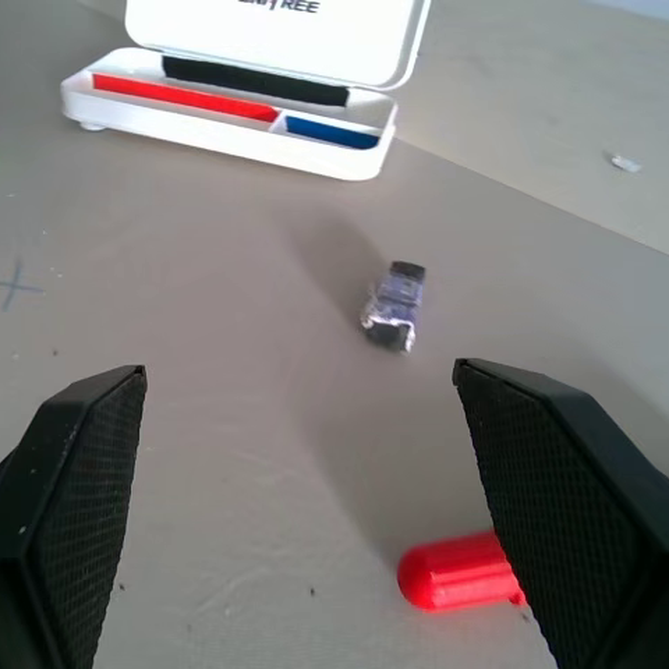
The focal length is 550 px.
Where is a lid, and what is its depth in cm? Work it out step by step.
Location: (347, 42)
Endpoints: (141, 44), (417, 44)
Apparent span = 417 - 141 = 276 px
Actual span ≈ 18.0 cm
Distance = focal length · actual span / apparent span = 550 · 18.0 / 276 = 35.9 cm
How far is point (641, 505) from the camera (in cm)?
6.0
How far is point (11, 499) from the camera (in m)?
0.062
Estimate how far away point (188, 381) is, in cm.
22.7
